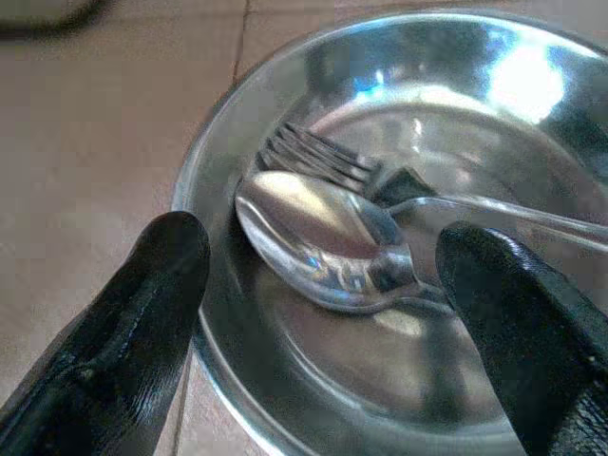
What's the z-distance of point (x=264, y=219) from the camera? 132 millimetres.
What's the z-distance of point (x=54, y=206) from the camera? 174 millimetres.
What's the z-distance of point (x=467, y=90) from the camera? 165 millimetres.
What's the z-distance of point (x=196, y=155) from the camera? 132 millimetres.
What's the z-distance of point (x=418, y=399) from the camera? 115 millimetres.
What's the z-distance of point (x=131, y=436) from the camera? 64 millimetres.
